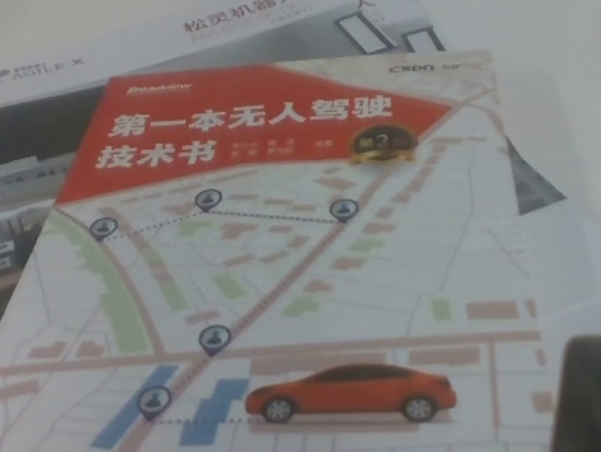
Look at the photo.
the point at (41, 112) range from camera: 0.450 meters
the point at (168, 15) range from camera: 0.516 meters
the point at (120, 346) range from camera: 0.299 meters
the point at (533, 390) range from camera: 0.266 meters
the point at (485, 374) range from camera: 0.273 meters
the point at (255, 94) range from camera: 0.404 meters
